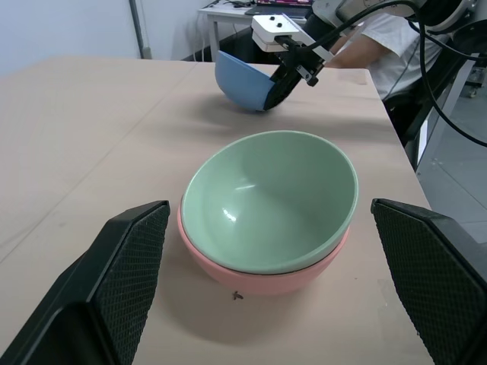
Along whichever side is longest, how long is the blue bowl near (246, 85)? (in cm) 8.9
Looking at this photo, is the pink bowl near (240, 281) or the white shirt farther from where the picture was taken? white shirt
